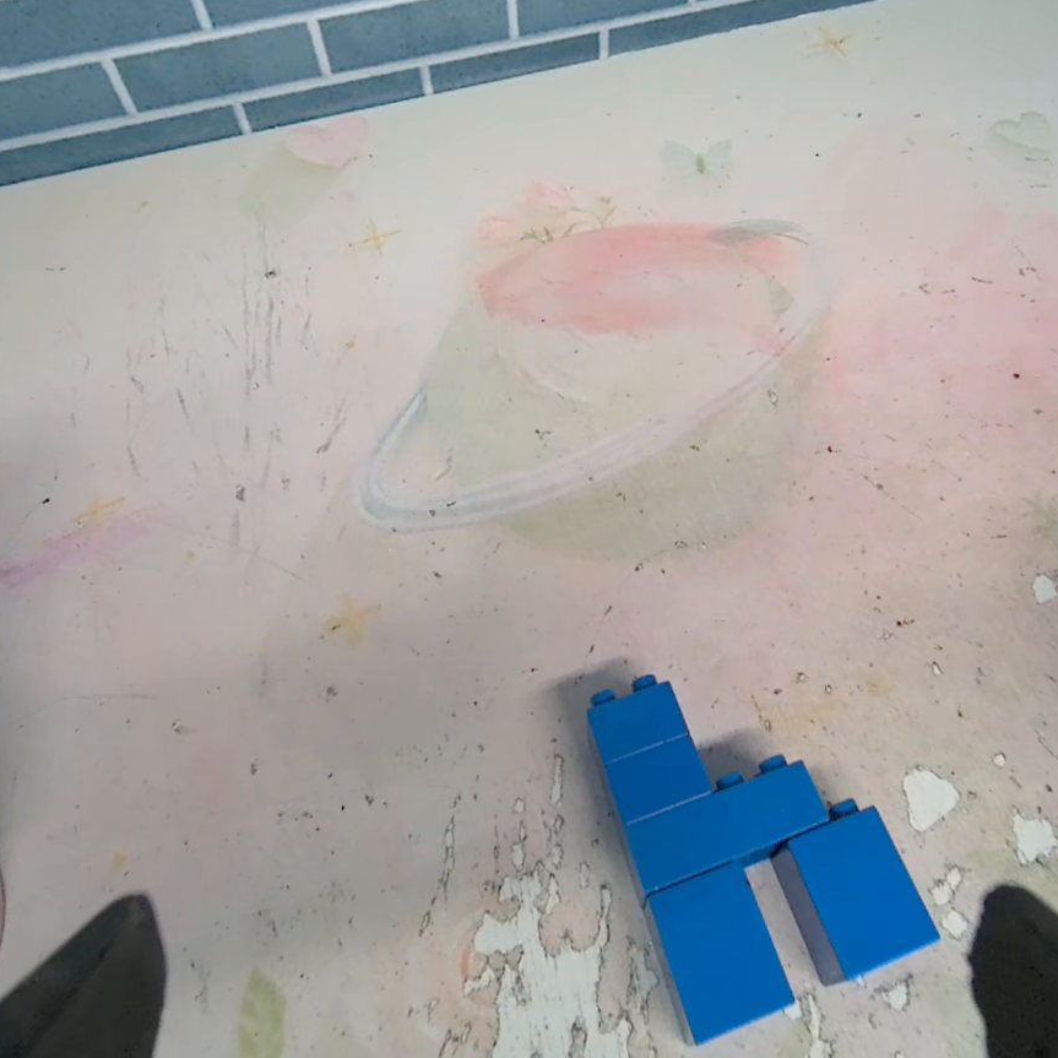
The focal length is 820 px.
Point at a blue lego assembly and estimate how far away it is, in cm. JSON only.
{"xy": [851, 889], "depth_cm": 25.6}
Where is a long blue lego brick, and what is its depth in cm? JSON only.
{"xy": [728, 976], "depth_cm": 24.5}
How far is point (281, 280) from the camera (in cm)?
44.7
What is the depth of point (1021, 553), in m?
0.343
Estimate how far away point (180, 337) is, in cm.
43.0
